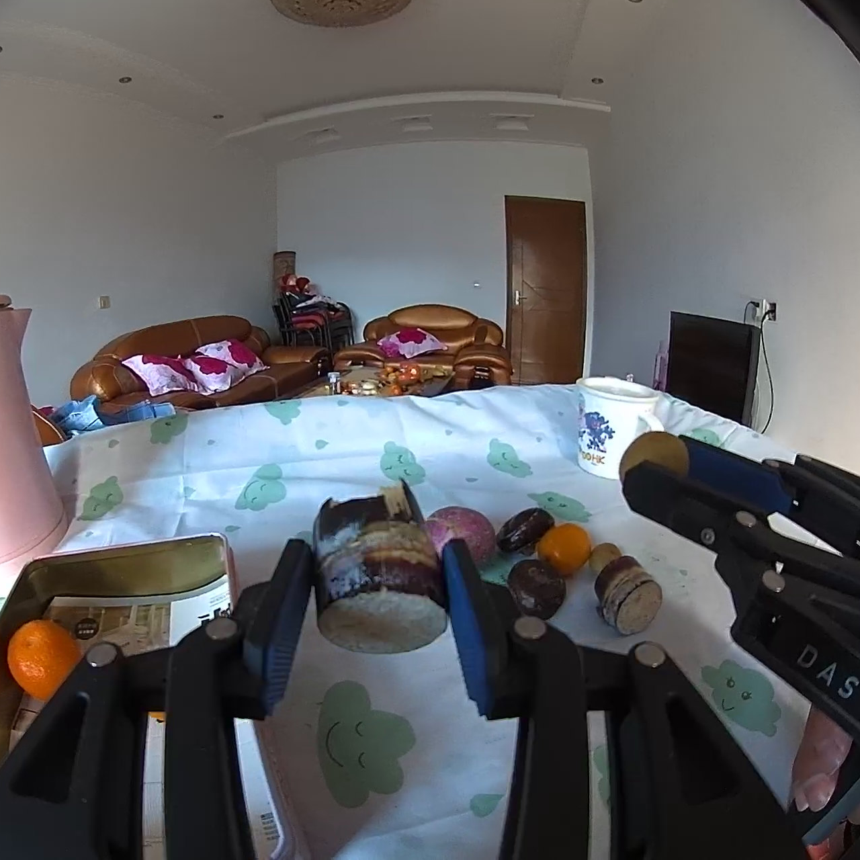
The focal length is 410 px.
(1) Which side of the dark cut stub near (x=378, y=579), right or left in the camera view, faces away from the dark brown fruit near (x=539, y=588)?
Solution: Left.
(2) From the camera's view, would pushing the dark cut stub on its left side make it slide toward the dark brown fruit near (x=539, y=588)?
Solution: Yes.
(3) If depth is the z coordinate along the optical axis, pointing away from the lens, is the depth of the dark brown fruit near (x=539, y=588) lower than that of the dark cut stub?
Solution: No.
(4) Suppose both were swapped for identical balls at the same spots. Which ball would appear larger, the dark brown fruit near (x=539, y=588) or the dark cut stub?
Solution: The dark cut stub.
